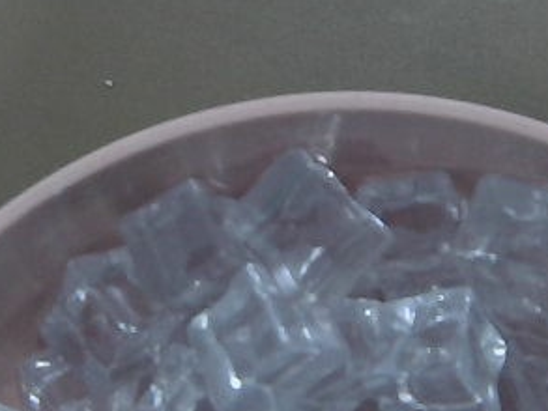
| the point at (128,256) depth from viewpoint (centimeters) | 18.5 |
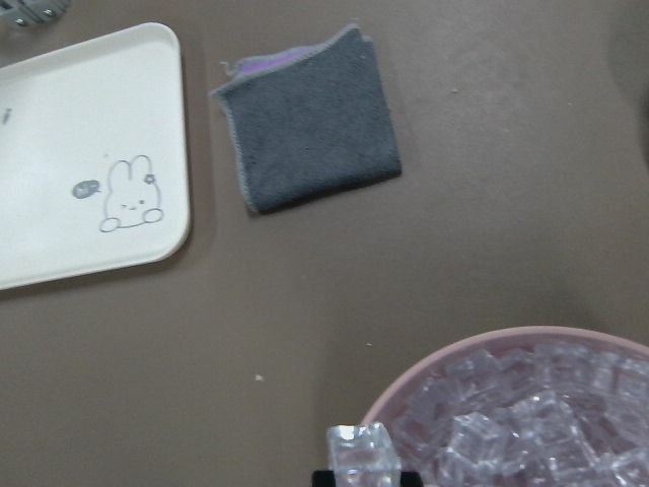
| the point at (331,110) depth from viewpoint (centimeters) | 36.5 |
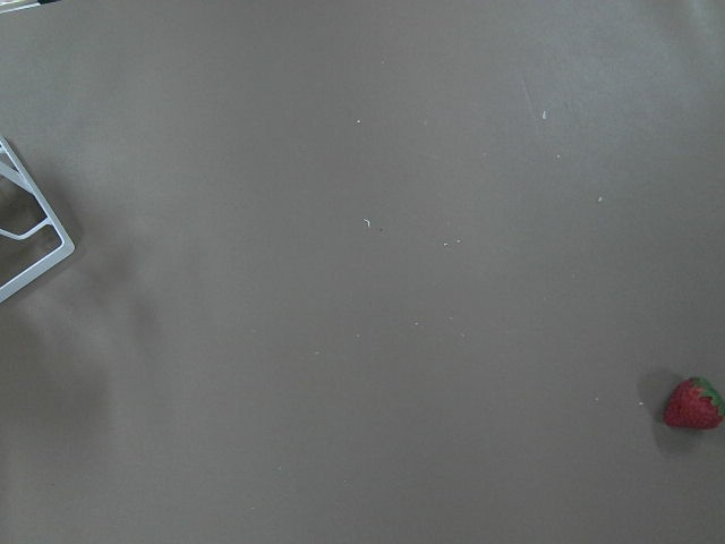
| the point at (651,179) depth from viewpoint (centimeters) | 39.9 |
